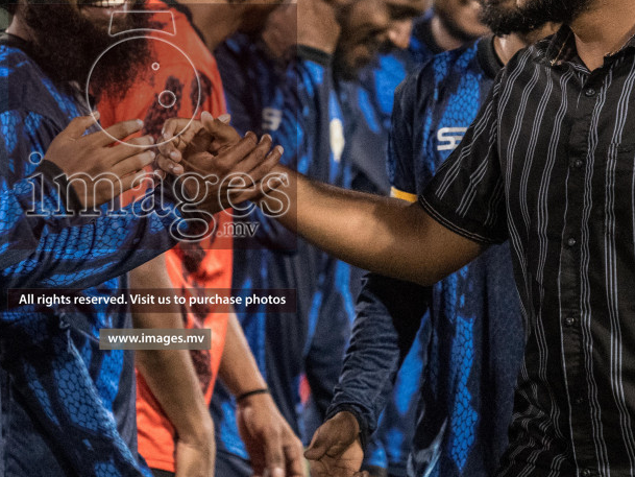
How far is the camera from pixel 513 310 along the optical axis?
8019mm

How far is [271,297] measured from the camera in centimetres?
808

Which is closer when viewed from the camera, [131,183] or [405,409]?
[131,183]

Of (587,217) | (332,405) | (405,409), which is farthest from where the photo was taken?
(405,409)

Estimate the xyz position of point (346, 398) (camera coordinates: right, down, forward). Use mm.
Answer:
(61, 336, 7748)

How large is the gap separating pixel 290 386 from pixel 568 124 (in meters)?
3.13

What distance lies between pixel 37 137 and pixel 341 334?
3135 mm

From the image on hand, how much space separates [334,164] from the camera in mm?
10620

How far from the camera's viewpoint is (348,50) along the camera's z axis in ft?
36.0

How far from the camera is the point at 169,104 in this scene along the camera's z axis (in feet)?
23.7

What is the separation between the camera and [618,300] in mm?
6447

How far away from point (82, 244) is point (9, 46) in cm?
84

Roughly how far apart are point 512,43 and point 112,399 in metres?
1.54

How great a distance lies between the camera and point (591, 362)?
256 inches

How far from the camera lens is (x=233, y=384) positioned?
8859 mm

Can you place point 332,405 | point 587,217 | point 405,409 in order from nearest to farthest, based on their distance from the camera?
1. point 587,217
2. point 332,405
3. point 405,409

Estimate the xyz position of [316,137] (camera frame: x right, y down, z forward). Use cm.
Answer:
(0, -28, 1019)

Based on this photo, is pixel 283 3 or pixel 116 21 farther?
pixel 283 3

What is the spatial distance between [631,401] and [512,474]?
46 cm

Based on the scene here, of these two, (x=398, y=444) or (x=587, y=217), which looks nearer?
(x=587, y=217)

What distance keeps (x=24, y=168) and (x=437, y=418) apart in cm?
129

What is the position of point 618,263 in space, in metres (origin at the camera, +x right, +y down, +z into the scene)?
(0.53, 0.04, 6.45)

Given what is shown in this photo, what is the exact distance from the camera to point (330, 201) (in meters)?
7.32
